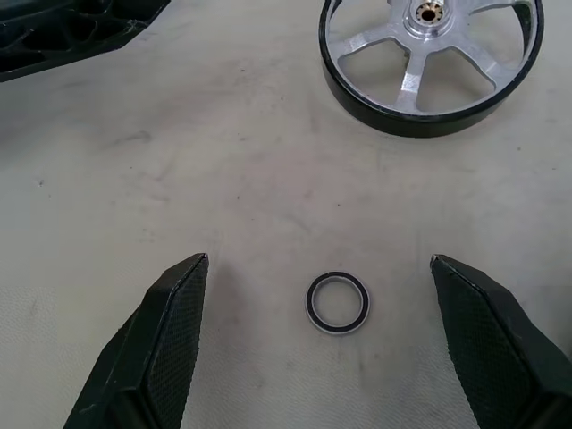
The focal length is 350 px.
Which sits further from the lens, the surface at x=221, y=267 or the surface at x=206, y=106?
the surface at x=206, y=106
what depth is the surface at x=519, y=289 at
10.6 cm
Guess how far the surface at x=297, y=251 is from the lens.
12.1 cm
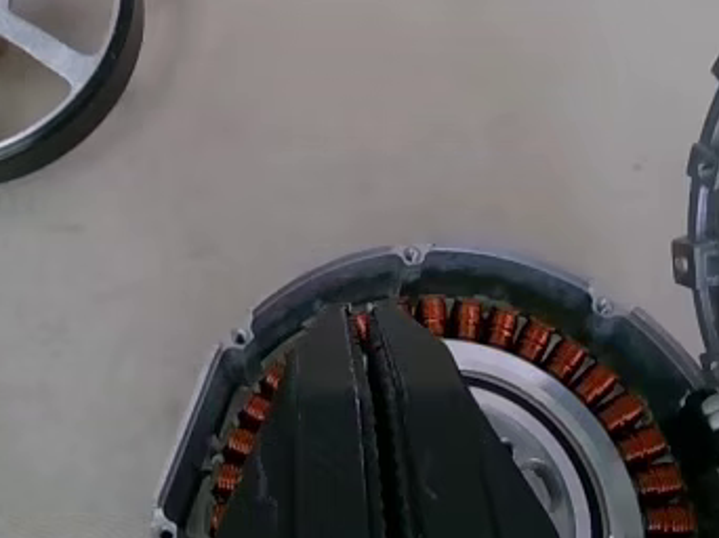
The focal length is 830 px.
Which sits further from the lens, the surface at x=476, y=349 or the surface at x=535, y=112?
the surface at x=535, y=112
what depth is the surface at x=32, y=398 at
16.0 cm
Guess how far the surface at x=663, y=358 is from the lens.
14.2 cm
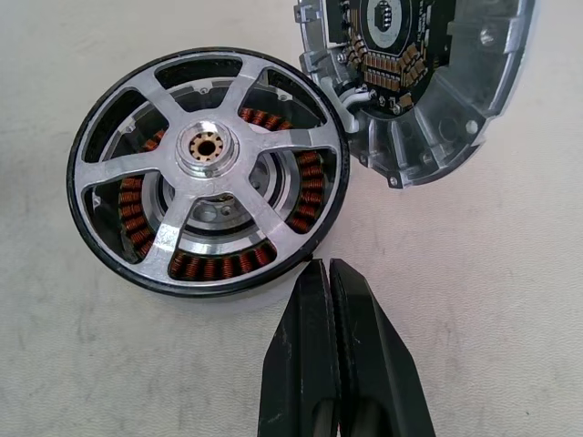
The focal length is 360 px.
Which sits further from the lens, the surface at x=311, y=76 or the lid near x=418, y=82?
the surface at x=311, y=76
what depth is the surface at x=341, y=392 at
6.1 cm
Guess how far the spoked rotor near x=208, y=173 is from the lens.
11.5 cm
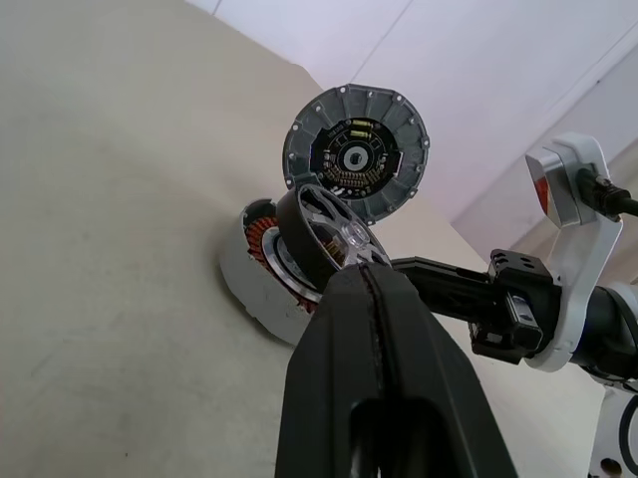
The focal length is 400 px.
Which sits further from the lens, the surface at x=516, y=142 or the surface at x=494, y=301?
the surface at x=516, y=142
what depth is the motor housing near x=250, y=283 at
19.4 cm
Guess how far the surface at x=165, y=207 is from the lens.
22.2 cm
